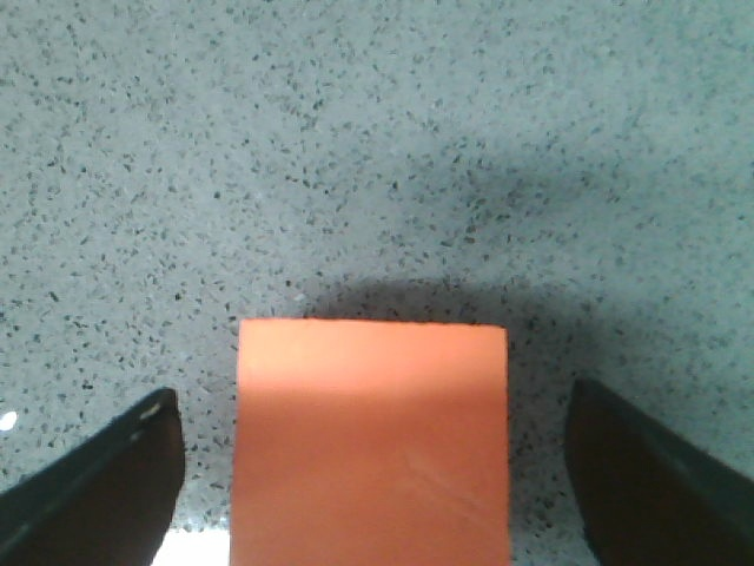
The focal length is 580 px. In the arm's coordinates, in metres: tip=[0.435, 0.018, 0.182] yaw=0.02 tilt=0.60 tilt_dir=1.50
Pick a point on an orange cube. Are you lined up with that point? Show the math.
Orange cube: pixel (374, 473)
Going straight down, the gripper lands at: (385, 427)
Offset right in the picture ≈ -0.003 m
Offset up in the picture ≈ -0.009 m
Picture right, in the arm's axes = (cos(yaw), sin(yaw)) = (cos(0.02), sin(0.02)) = (1.000, 0.020)
Picture up, in the arm's axes = (-sin(yaw), cos(yaw)) = (-0.020, 1.000)
Move = offset right * picture right + offset up * picture up = -0.003 * (1.000, 0.020) + (-0.009) * (-0.020, 1.000) = (-0.003, -0.009) m
Target = tip + move = (0.435, 0.018) + (-0.003, -0.009) = (0.432, 0.009) m
Distance to move = sqrt((-0.003)^2 + (-0.009)^2) = 0.009 m
Lined up (within 0.02 m)? 0.009 < 0.02, so yes
